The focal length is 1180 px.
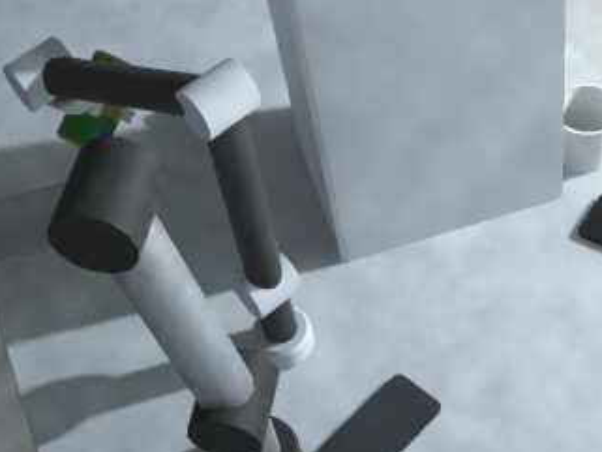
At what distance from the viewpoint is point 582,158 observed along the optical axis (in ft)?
5.00

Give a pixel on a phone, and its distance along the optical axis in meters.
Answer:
[377,434], 1.355 meters

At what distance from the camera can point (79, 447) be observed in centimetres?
141.2

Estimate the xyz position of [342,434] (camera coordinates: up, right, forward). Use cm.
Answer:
(-23.6, 4.7, 136.2)

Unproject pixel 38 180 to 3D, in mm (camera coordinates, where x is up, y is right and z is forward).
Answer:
(65, -379, 1695)

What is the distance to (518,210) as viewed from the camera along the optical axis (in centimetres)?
152.9

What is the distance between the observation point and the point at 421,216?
148.8 centimetres

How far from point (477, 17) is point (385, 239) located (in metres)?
0.35

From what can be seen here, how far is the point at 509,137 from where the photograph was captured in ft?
4.65

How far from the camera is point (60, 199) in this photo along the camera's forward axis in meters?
0.98

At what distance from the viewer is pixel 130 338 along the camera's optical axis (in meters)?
1.50

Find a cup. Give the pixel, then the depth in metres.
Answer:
(589,117), 1.558 metres

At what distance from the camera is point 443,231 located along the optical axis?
1.52 m
